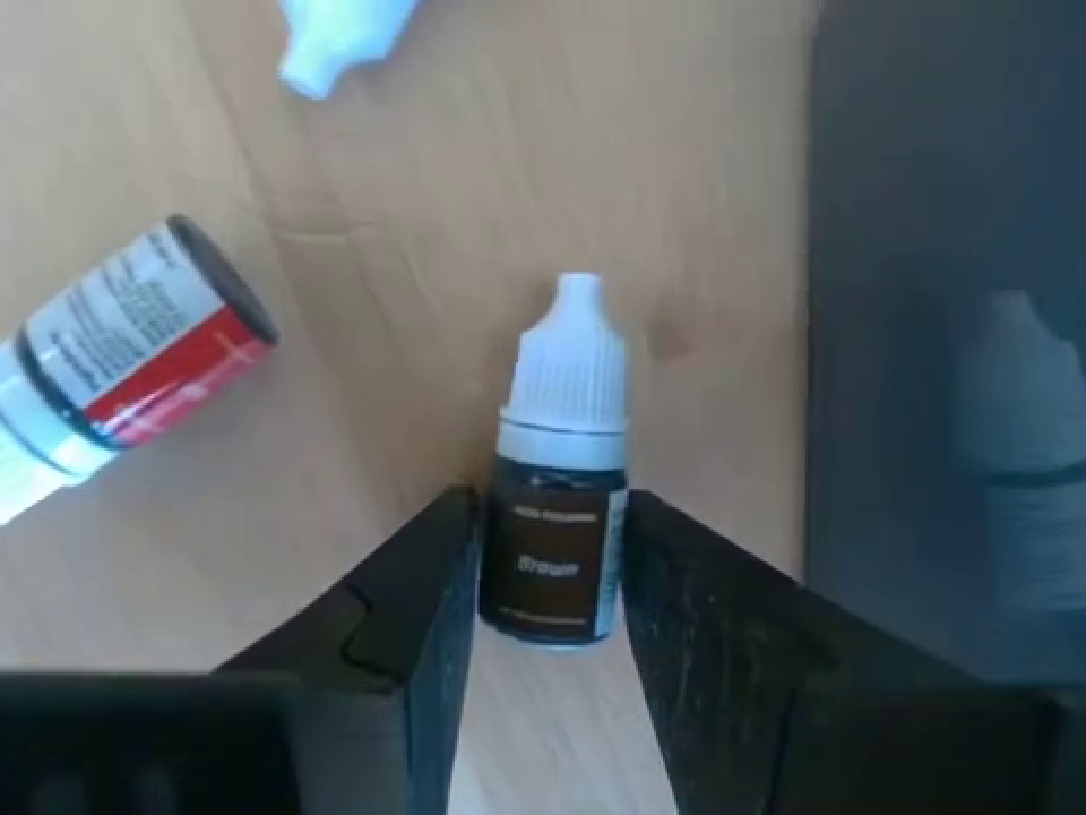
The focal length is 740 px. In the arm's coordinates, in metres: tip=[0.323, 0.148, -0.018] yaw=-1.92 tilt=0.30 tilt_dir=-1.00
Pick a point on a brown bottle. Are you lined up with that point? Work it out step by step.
Brown bottle: pixel (550, 490)
Where the gripper would land: (549, 531)
Offset right in the picture ≈ -0.004 m
Offset up in the picture ≈ 0.009 m
Picture right, in the arm's axes = (cos(yaw), sin(yaw)) = (cos(-1.92), sin(-1.92)) = (-0.342, -0.940)
Picture up, in the arm's axes = (-sin(yaw), cos(yaw)) = (0.940, -0.342)
Move = offset right × picture right + offset up × picture up = -0.004 × (-0.342, -0.940) + 0.009 × (0.940, -0.342) = (0.010, 0.001) m
New position = tip + move = (0.323, 0.148) + (0.010, 0.001) = (0.333, 0.149) m
Length of the move = √(0.010² + 0.001²) = 0.010 m
Lined up (within 0.02 m)? 0.010 < 0.02, so yes
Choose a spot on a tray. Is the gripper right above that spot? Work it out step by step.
Tray: pixel (894, 352)
Where the gripper would land: (549, 531)
Offset right in the picture ≈ 0.056 m
Offset up in the picture ≈ 0.026 m
Picture right, in the arm's axes = (cos(yaw), sin(yaw)) = (cos(-1.92), sin(-1.92)) = (-0.342, -0.940)
Picture up, in the arm's axes = (-sin(yaw), cos(yaw)) = (0.940, -0.342)
Move = offset right × picture right + offset up × picture up = 0.056 × (-0.342, -0.940) + 0.026 × (0.940, -0.342) = (0.005, -0.062) m
New position = tip + move = (0.323, 0.148) + (0.005, -0.062) = (0.328, 0.086) m
Length of the move = √(0.005² + (-0.062)²) = 0.062 m
Lined up (within 0.02 m)? 0.062 ≥ 0.02, so no
